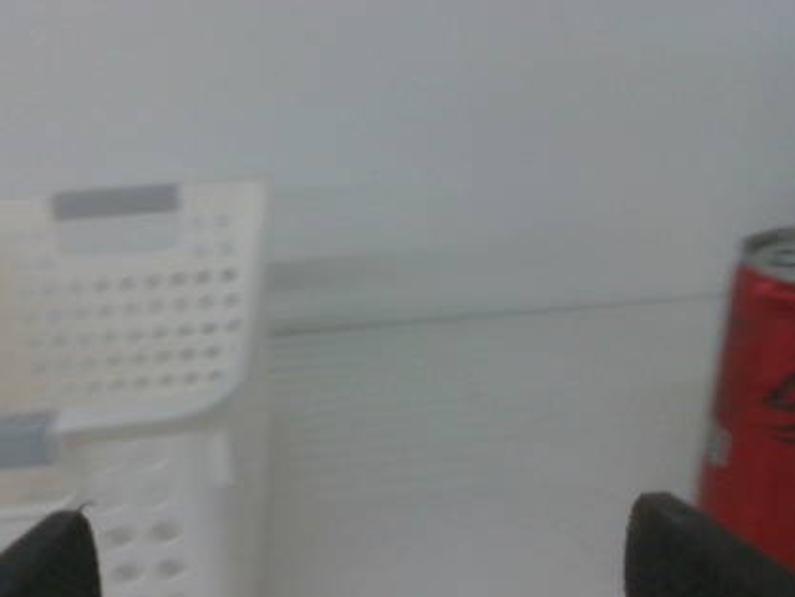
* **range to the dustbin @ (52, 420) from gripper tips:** 16.0 centimetres
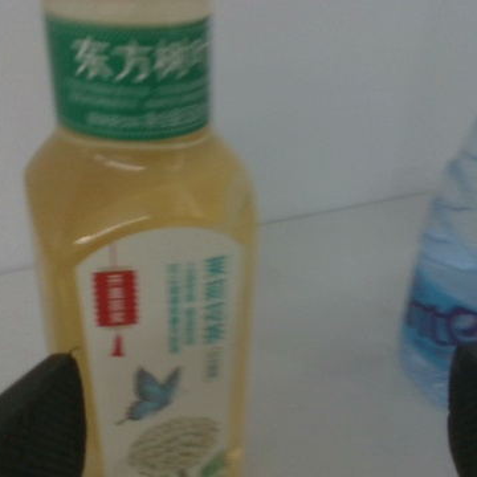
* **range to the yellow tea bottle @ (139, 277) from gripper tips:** 5.5 centimetres
